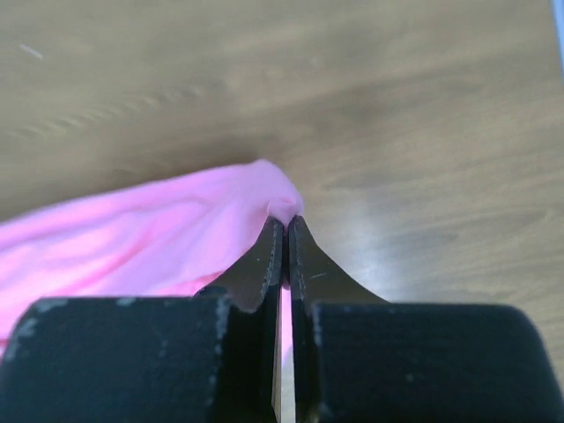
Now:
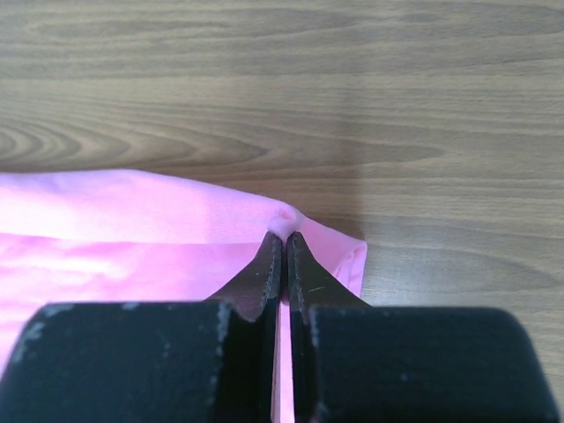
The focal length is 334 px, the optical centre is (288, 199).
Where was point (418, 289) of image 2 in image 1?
[413, 155]
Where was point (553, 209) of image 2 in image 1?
[464, 96]
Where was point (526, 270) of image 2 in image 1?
[462, 129]
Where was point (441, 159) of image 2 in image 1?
[402, 86]
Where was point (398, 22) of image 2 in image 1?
[359, 27]
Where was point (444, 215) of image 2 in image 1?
[413, 113]
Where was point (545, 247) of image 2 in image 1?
[466, 115]
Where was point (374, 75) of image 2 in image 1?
[355, 54]
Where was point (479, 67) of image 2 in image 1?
[405, 39]
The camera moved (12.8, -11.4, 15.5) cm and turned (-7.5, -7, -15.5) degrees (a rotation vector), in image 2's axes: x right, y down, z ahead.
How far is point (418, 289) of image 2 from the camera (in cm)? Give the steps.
In image 1: (413, 155)
Lens distortion: small
With the camera's turn undone = (413, 155) rotated by (7.5, 7, 15.5) degrees = (479, 150)
Parallax in y = 150 - 289 = -139 px
Pixels from centre = 150 - 199 = -49 px
Depth = (focal length × move down - pixels from centre × move ahead) / parallax = (334 × (-11.4) - (-49) × 15.5) / (-139) = (-3807.6 - (-759.5)) / (-139) = -3048.1 / (-139) = 21.9 cm
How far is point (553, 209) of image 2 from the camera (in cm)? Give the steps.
In image 1: (464, 96)
Lens distortion: too large to triangulate
Depth by eye ≈ 20.6 cm
